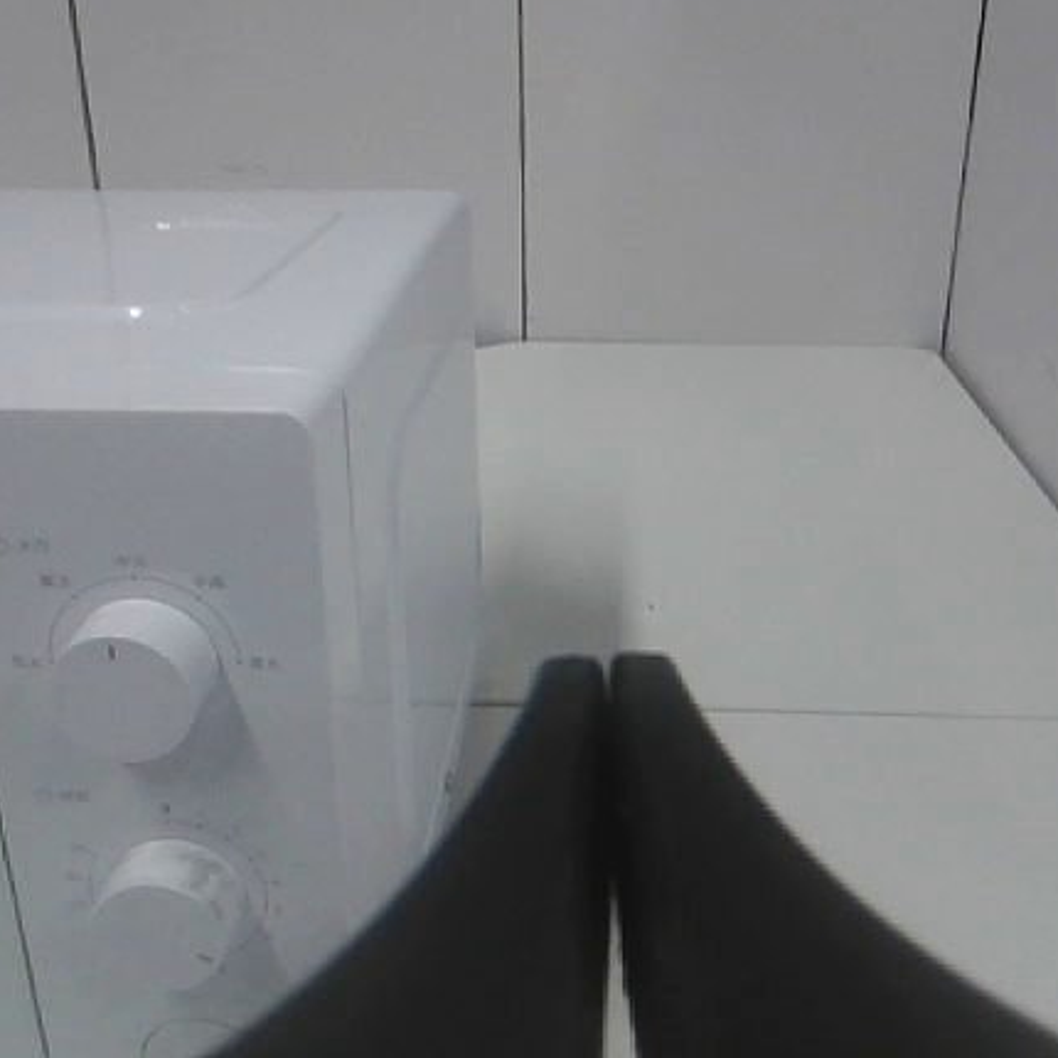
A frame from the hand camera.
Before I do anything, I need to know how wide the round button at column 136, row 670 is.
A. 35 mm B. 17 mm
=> A
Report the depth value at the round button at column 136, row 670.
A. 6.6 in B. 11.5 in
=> B
